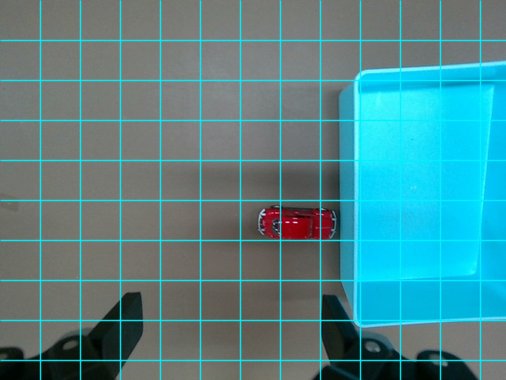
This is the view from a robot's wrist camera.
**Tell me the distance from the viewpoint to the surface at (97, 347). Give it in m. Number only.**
0.112

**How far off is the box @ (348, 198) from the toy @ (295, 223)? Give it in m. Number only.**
0.079

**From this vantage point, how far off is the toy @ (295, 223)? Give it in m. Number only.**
0.429

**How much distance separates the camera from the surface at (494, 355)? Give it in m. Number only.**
0.520

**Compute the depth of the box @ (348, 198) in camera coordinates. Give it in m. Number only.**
0.404

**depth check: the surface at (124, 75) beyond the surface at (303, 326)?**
No.

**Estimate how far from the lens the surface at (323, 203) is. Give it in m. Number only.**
0.468

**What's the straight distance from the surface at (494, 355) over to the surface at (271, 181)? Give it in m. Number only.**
0.489

